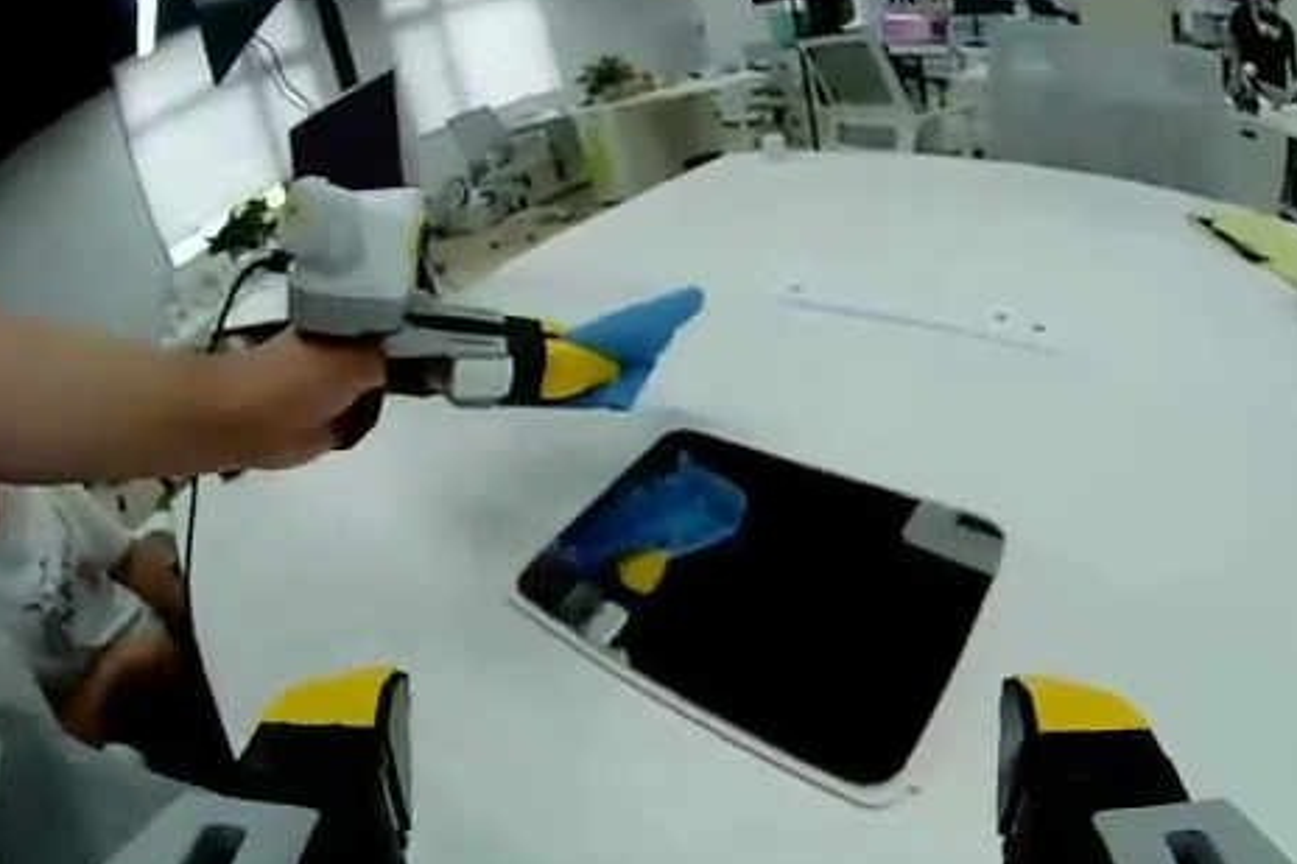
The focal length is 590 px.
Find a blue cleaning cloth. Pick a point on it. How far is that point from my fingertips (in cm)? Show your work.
Where the fingertips would meet: at (726, 659), depth ≈ 12.8 cm
Blue cleaning cloth: at (633, 334), depth ≈ 33.5 cm
Forward = object depth − fingertip depth = 33.5 − 12.8 = 20.7 cm
Right of the fingertips ≈ -3.7 cm
Down from the fingertips ≈ -10.4 cm
Total distance = √(forward² + right² + down²) = √(20.7² + (-3.7)² + (-10.4)²) = 23.5 cm
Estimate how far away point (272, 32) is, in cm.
287.4
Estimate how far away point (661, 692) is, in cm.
24.4
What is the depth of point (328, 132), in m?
0.757
